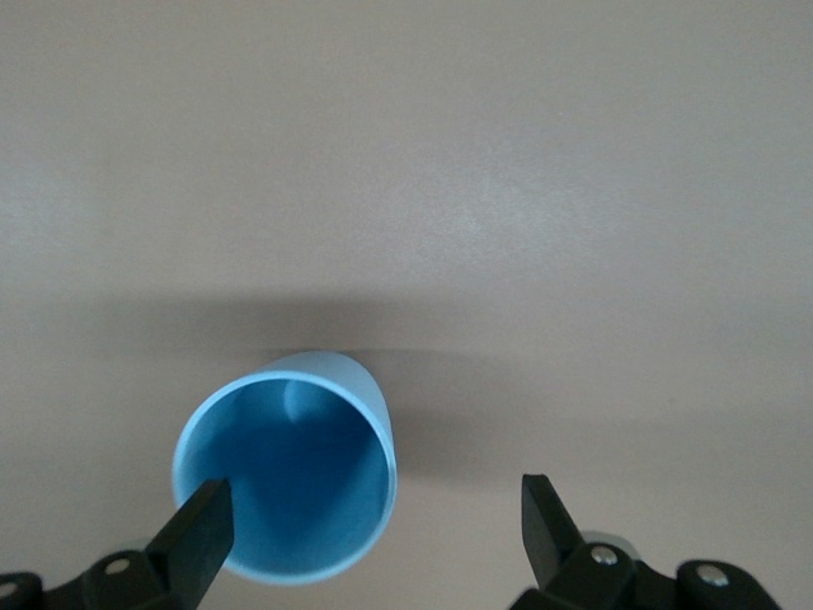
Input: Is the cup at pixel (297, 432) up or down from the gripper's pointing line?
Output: down
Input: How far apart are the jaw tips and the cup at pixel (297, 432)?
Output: 11.9 cm
